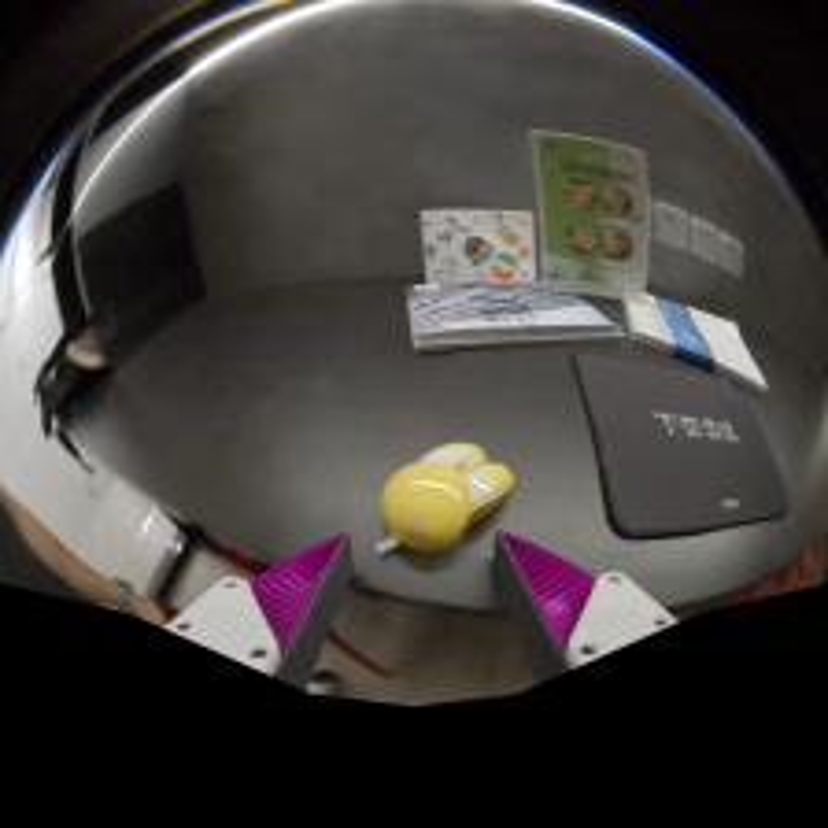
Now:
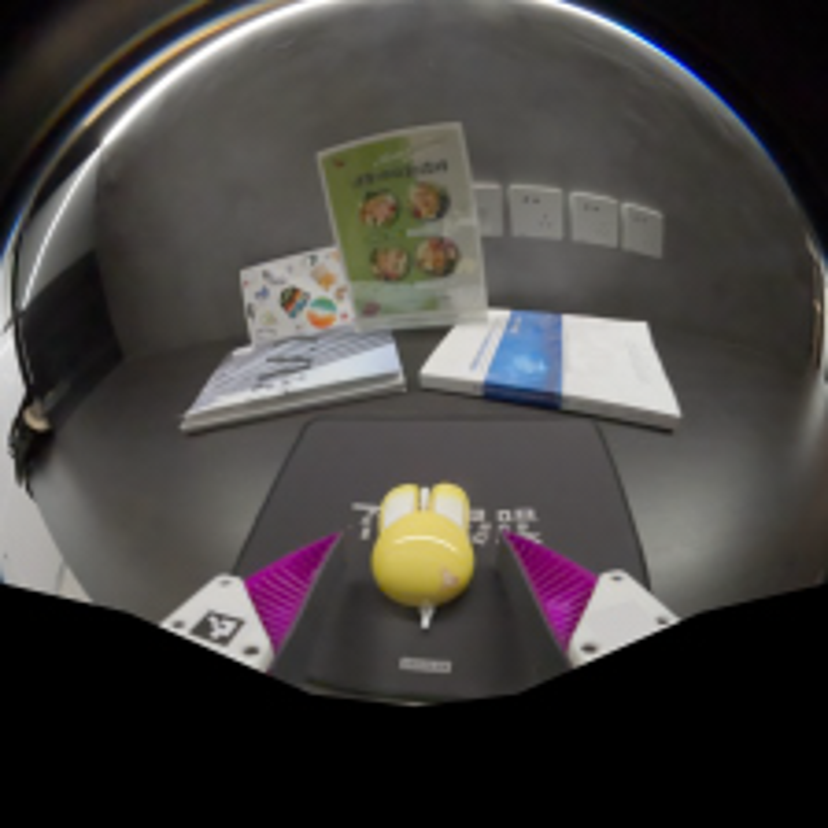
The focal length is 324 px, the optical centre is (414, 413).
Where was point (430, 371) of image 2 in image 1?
[642, 331]
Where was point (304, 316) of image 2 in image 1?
[487, 266]
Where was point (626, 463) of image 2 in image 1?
[750, 408]
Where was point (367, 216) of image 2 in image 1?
[570, 196]
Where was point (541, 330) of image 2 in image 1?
[680, 315]
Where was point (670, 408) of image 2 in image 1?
[761, 381]
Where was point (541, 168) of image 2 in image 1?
[676, 195]
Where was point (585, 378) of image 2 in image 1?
[722, 354]
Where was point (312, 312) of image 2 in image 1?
[495, 264]
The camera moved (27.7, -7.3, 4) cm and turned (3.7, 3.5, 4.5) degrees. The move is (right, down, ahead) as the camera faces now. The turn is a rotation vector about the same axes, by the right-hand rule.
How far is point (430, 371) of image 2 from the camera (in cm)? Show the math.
Same point in image 1: (642, 331)
Lens distortion: too large to triangulate
Depth by eye: about 36.2 cm
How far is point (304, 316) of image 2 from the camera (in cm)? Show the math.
Same point in image 1: (487, 266)
Lens distortion: too large to triangulate
Depth by eye: about 53.5 cm
